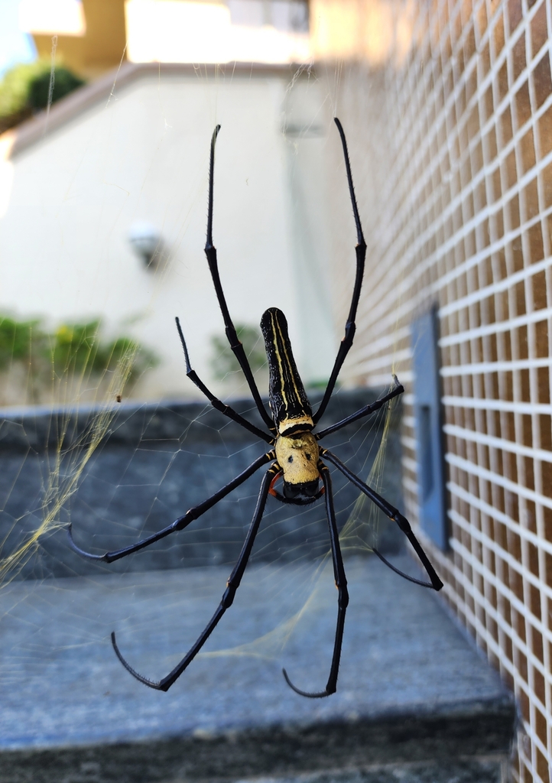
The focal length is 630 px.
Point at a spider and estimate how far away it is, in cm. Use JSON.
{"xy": [284, 450], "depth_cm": 19.0}
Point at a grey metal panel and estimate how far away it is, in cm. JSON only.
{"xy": [429, 428], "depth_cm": 29.0}
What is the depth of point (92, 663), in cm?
25.8
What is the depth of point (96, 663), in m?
0.26
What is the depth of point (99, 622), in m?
0.28
